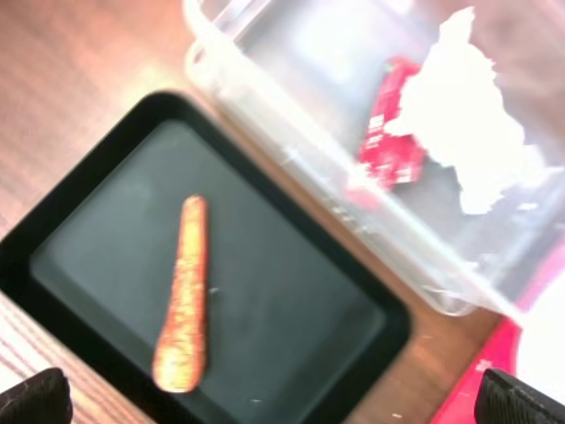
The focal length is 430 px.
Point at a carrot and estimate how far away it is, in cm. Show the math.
Position in the image: (180, 349)
Opposite edges: (179, 391), (181, 217)
Apparent size = sqrt((181 - 179)**2 + (391 - 217)**2) = 174 px
True size ~ 13.1 cm
Depth = focal length * true size / apparent size = 430 * 13.1 / 174 = 32.4 cm
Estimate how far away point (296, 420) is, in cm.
35.3
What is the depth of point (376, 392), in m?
0.365
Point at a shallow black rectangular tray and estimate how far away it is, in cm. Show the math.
Position in the image: (309, 324)
Opposite edges: (70, 174), (342, 419)
Apparent size = sqrt((342 - 70)**2 + (419 - 174)**2) = 366 px
True size ~ 27.5 cm
Depth = focal length * true size / apparent size = 430 * 27.5 / 366 = 32.3 cm
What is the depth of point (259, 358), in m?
0.349
